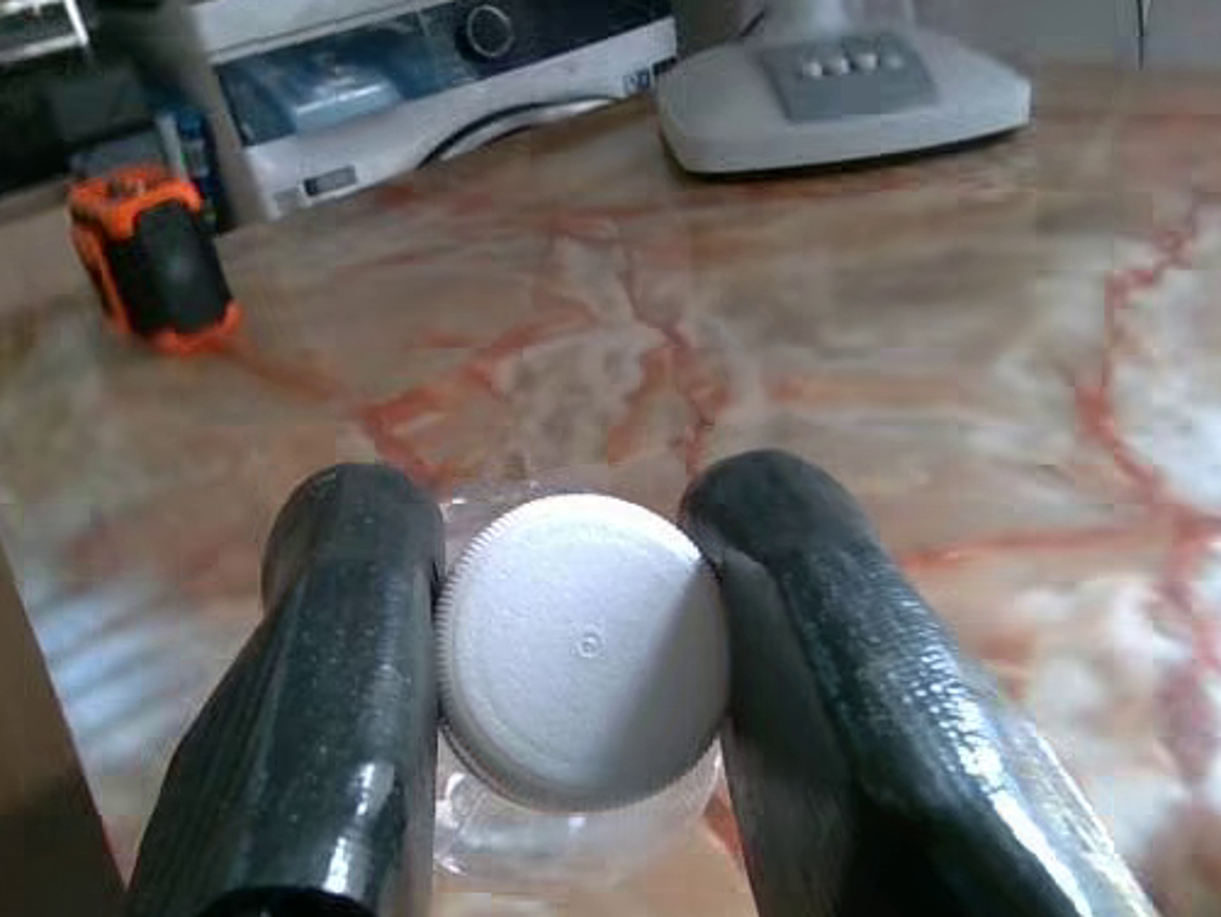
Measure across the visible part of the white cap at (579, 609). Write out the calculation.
True size ≈ 2.8 cm
Opposite edges: (571, 494), (593, 807)
Size in the image = √((593 − 571)² + (807 − 494)²) = 314 px
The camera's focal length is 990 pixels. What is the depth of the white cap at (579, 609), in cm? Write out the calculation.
Distance = focal length × true size ÷ size in the image = 990 × 2.8 ÷ 314 = 8.8 cm
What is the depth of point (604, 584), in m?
0.09
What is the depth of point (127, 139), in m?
0.98
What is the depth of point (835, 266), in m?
0.54
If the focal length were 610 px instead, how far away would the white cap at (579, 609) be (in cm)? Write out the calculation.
Distance = focal length × true size ÷ size in the image = 610 × 2.8 ÷ 314 = 5.4 cm
